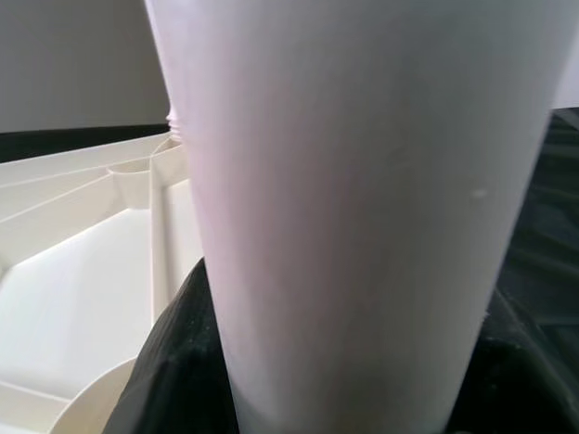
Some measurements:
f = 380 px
estimated depth of the leg at pixel (365, 183) = 4.7 cm
depth at the spot at (340, 120) = 4.4 cm
the spot at (469, 64) depth from viewpoint = 4.1 cm
the spot at (390, 395) depth value = 5.5 cm
distance from camera to the spot at (464, 373) = 5.8 cm
lens-to-spot at (410, 419) distance = 5.7 cm
